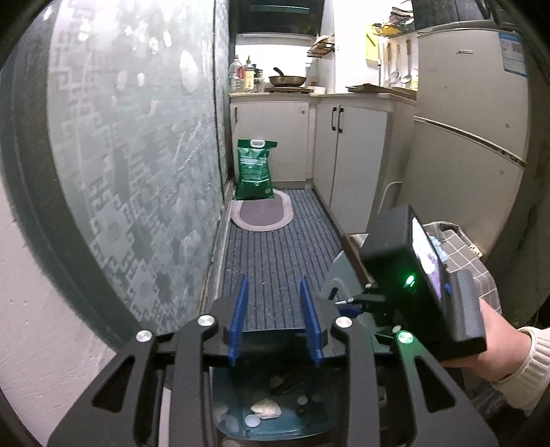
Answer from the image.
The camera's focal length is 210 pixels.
[request] Need the camera-distance difference: the green bag near column 254, row 169 minus the striped grey mat near column 275, row 254. I need it in cm. Roughly is fine.
[reply] 39 centimetres
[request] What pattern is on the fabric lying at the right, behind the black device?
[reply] It has a checked pattern of crossing dark lines on a light background.
[request] Depth to the oval rug near column 263, row 213, please. I need it in cm. Roughly is fine.
[reply] 130 centimetres
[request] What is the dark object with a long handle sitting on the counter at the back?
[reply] Pan
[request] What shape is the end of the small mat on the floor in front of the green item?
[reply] Rounded, like an oval
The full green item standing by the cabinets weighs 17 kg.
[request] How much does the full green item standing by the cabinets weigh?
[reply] 17 kg
